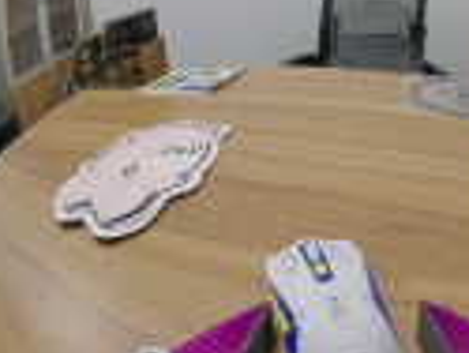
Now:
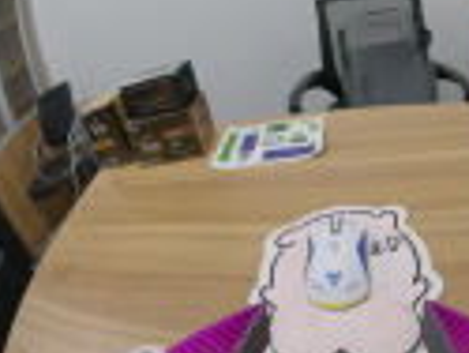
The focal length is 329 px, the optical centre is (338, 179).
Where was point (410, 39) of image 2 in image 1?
[402, 32]
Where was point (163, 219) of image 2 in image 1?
[89, 120]
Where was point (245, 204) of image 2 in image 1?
[139, 115]
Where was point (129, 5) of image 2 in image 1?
out of view
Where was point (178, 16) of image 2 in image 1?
out of view
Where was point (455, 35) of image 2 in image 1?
out of view
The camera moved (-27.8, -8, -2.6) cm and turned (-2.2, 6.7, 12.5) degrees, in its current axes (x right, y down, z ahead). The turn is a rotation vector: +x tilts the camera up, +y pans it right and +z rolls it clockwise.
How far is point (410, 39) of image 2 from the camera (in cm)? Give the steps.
In image 1: (402, 32)
Lens distortion: too large to triangulate
Depth ≈ 108.8 cm
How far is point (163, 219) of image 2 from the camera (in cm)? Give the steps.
In image 1: (89, 120)
Lens distortion: too large to triangulate
Depth ≈ 45.1 cm
